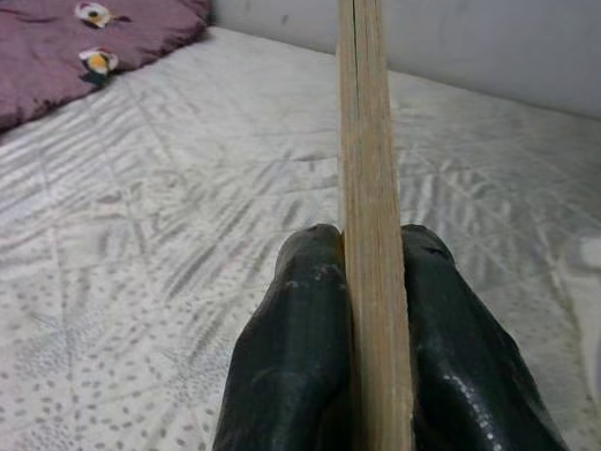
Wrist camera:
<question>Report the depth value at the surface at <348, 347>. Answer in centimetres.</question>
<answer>6.3 cm</answer>
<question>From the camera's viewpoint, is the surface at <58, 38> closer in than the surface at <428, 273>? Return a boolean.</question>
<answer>false</answer>
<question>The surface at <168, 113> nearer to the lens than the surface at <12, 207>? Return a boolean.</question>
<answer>false</answer>
